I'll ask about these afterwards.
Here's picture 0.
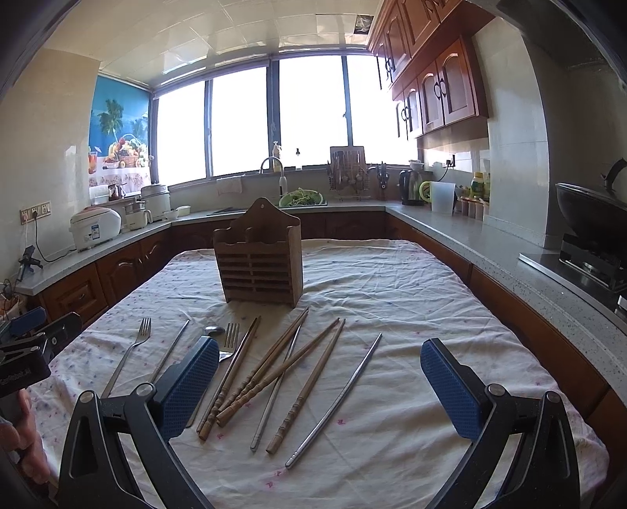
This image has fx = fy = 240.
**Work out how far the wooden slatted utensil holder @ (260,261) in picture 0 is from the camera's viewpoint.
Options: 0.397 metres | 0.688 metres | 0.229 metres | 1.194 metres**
0.397 metres

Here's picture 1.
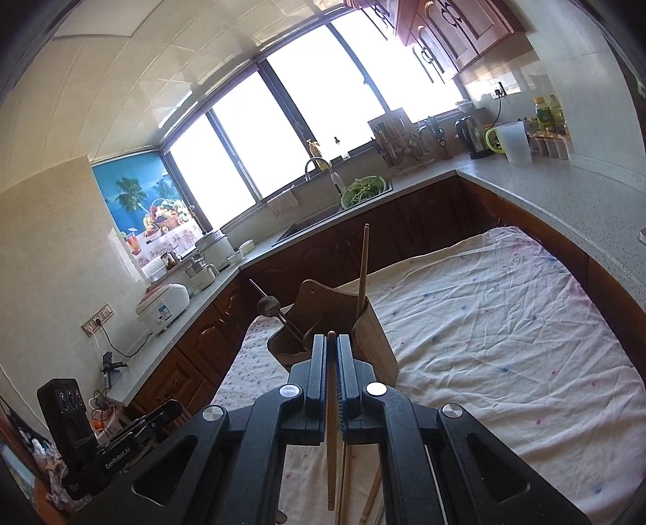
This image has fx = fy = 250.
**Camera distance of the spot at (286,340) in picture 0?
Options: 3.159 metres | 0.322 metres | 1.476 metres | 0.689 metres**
0.322 metres

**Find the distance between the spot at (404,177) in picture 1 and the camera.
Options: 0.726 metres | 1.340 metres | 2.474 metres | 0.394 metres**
1.340 metres

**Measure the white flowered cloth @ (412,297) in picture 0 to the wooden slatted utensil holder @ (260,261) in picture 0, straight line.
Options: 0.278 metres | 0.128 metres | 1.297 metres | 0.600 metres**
0.278 metres

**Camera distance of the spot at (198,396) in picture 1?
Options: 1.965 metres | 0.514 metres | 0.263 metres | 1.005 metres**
1.005 metres

